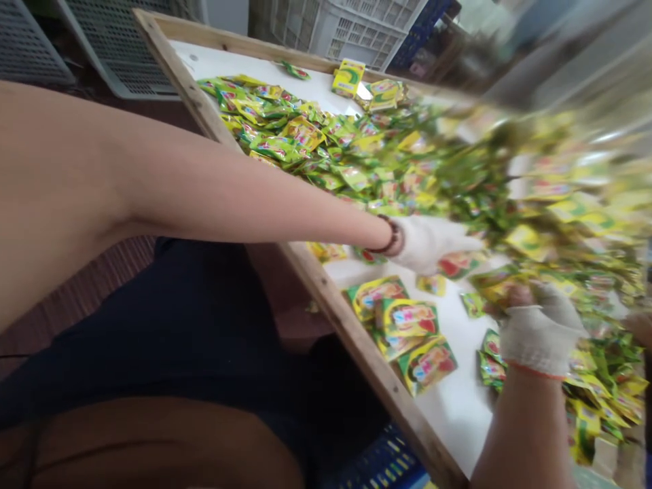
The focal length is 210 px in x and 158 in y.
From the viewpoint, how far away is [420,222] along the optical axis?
24.2cm

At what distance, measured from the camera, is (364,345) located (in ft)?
0.772

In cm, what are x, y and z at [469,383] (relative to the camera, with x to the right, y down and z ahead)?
(21.1, 27.0, 29.3)

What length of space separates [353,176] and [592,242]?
514 mm

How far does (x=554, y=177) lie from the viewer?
14.86 inches

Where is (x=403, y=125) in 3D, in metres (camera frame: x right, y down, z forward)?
(0.179, -0.358, 0.467)

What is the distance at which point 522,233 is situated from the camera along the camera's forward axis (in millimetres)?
416

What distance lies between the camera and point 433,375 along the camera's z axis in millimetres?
255

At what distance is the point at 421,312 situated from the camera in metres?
0.268

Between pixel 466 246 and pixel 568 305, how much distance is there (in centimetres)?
13.2

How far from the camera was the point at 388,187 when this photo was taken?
351 millimetres

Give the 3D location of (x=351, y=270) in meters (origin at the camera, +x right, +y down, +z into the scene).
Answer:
(0.037, 0.048, 0.299)

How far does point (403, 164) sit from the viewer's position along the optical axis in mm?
365

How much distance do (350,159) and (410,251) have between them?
0.800 ft

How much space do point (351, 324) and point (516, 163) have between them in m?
0.527

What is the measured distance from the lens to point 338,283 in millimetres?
282

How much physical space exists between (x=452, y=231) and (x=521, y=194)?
0.310 m
